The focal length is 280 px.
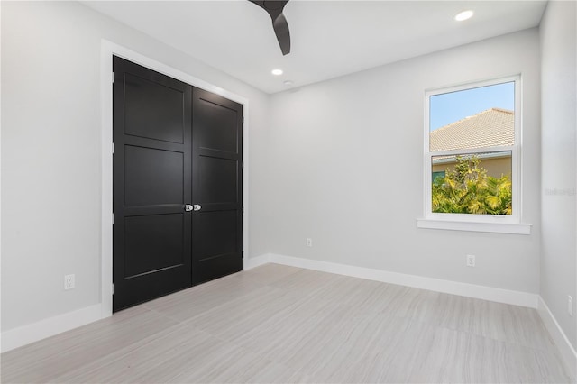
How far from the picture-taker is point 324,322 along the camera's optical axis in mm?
2432

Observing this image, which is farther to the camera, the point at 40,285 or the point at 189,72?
the point at 189,72

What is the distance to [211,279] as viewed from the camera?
3518 mm

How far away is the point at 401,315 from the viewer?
2566 mm

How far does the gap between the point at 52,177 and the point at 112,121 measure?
2.17ft

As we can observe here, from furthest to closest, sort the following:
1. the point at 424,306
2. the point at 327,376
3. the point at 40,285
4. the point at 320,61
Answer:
the point at 320,61, the point at 424,306, the point at 40,285, the point at 327,376

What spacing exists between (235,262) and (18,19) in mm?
3105

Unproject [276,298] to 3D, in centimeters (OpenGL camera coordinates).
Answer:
(-13, -111, -296)

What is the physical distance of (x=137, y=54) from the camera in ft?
8.93

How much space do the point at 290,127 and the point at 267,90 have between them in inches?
26.9

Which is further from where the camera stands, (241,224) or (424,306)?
(241,224)

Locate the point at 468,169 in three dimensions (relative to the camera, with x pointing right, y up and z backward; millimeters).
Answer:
(1962, 241, -3098)

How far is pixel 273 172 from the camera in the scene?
14.6 feet

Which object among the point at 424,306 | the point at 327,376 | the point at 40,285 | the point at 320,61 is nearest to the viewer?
the point at 327,376

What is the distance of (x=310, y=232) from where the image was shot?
4098mm

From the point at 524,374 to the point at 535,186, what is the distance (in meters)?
1.73

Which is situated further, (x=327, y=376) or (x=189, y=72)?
(x=189, y=72)

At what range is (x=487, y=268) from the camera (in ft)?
9.45

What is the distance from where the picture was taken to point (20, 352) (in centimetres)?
194

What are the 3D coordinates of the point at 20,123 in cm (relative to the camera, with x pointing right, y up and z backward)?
(-191, 49, -202)

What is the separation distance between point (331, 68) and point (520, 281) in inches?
121

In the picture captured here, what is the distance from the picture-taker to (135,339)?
6.98 ft

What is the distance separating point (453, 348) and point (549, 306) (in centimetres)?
99
